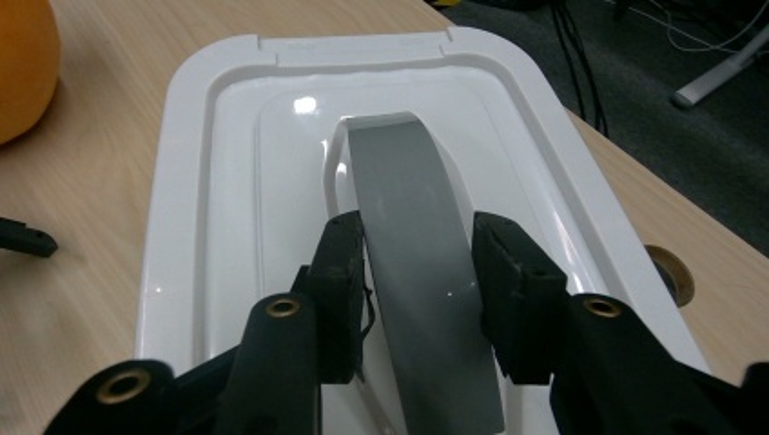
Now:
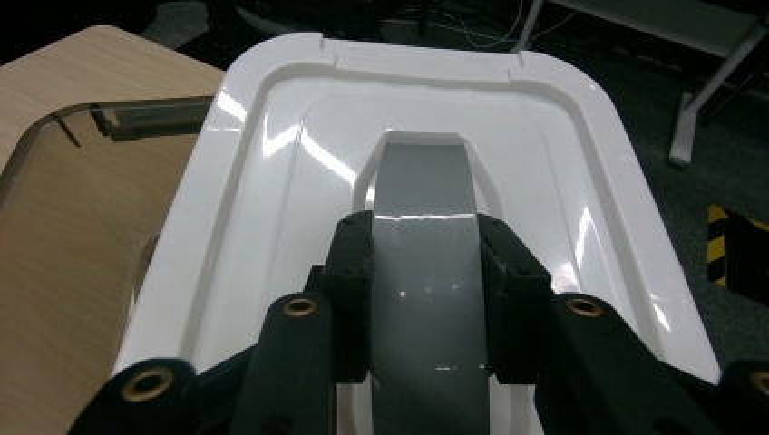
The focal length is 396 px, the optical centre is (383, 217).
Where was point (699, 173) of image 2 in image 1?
out of view
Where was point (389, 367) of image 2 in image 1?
moved
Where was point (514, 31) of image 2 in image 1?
[735, 41]
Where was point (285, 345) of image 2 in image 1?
on the gripper
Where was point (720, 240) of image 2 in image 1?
out of view
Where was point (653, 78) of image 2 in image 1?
out of view
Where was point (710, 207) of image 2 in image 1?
out of view
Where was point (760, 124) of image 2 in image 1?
out of view
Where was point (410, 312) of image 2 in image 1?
moved
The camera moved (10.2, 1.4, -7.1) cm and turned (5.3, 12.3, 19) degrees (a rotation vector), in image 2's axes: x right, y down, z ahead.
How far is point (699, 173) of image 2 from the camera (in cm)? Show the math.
Same point in image 1: out of view, so can't triangulate
Depth by eye ≈ 146.4 cm
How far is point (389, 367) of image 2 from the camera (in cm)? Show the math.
Same point in image 1: it moved, so can't triangulate
Depth by eye ≈ 8.1 cm
